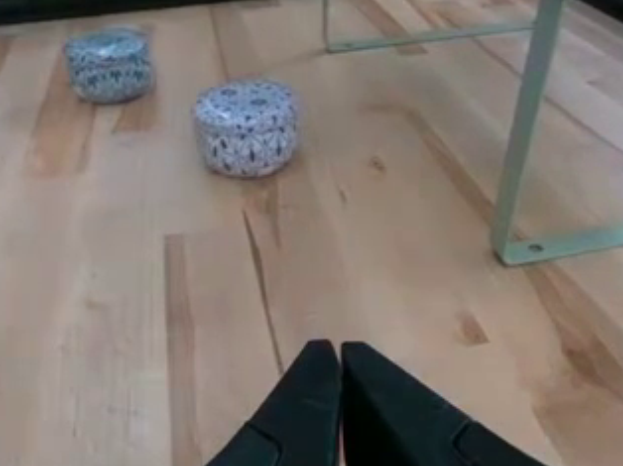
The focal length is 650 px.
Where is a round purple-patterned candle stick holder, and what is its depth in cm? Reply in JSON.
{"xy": [245, 110], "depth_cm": 36.2}
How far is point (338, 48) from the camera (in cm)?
54.4
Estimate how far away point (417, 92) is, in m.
0.47
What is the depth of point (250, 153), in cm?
36.7
